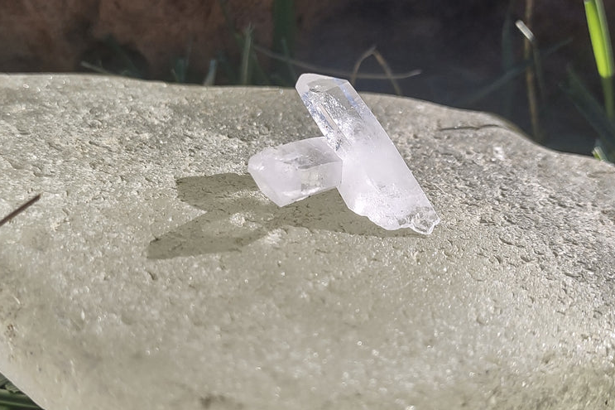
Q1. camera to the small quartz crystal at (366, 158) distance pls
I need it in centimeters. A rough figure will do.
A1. Roughly 21cm from the viewpoint.

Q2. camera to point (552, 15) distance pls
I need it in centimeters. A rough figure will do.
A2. Roughly 28cm from the viewpoint.

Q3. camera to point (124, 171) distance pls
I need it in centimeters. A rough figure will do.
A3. Roughly 22cm from the viewpoint.

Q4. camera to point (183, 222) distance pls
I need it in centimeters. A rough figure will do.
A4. Roughly 20cm from the viewpoint.

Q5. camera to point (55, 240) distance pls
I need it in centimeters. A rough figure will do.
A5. Roughly 20cm from the viewpoint.

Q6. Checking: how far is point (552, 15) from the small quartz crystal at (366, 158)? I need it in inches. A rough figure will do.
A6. Looks like 4in.

